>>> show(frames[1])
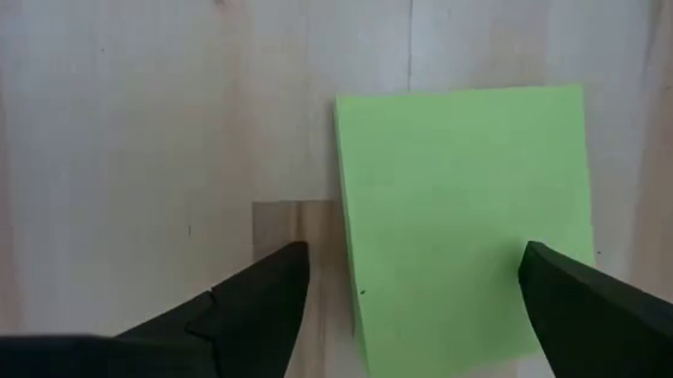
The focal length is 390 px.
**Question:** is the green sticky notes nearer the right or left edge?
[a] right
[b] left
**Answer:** [a] right

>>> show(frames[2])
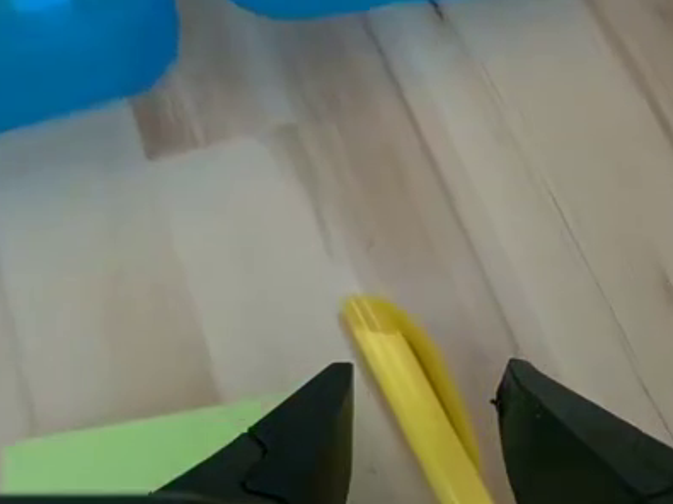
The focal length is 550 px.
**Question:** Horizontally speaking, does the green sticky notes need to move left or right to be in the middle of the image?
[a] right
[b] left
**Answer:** [a] right

